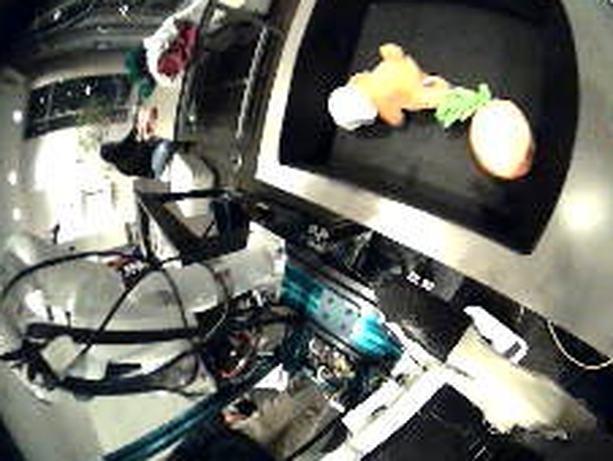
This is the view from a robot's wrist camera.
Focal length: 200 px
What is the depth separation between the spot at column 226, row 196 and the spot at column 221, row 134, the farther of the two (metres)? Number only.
0.47
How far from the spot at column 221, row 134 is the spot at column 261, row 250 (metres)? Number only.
1.85
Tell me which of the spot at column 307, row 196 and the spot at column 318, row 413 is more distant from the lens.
spot at column 318, row 413
